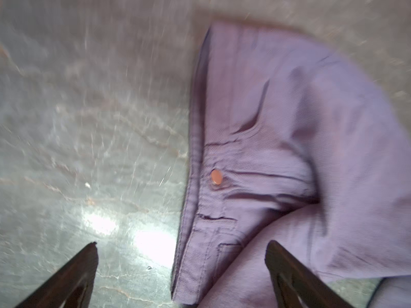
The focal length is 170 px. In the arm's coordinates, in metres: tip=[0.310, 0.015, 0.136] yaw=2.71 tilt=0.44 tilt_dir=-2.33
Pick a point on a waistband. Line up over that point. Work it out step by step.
Waistband: at (193, 160)
Spot straight below the gripper: (165, 190)
Gap right in the image ≈ 0.036 m
Gap up in the image ≈ 0.035 m
Image right, in the arm's axes = (cos(yaw), sin(yaw)) = (cos(2.71), sin(2.71)) = (-0.908, 0.418)
Image up, in the arm's axes = (-sin(yaw), cos(yaw)) = (-0.418, -0.908)
Move = gap right × image right + gap up × image up = 0.036 × (-0.908, 0.418) + 0.035 × (-0.418, -0.908) = (-0.047, -0.017) m
New position = tip + move = (0.310, 0.015) + (-0.047, -0.017) = (0.263, -0.002) m
Length of the move = √((-0.047)² + (-0.017)²) = 0.050 m
Lined up before moving (within 0.02 m)? 0.050 ≥ 0.02, so no
